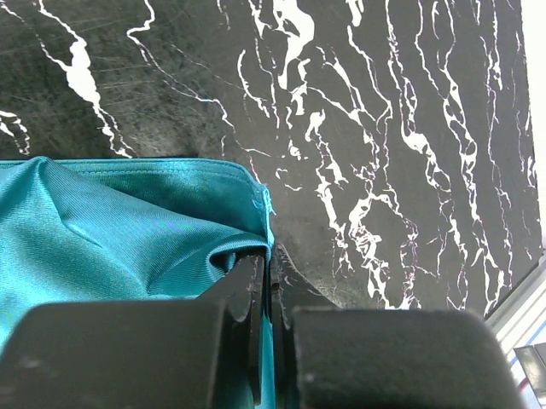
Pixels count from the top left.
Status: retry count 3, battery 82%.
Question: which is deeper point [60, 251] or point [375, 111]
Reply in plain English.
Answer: Comparing how far point [60, 251] and point [375, 111] are from the camera, the farther is point [375, 111].

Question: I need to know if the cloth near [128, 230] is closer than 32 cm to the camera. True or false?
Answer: True.

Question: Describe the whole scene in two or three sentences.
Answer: A teal piece of fabric with a stitched hem lies on a dark surface with a white marble-like vein pattern. Two black gripper fingers come in from the bottom of the view and meet at the fabric's edge. A pale area and part of some other objects can be seen beyond the surface on the right.

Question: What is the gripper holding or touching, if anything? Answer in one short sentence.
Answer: The gripper is pinching the edge of a teal cloth.

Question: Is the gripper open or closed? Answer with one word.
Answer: Closed

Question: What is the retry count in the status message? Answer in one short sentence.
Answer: The retry count is 3.

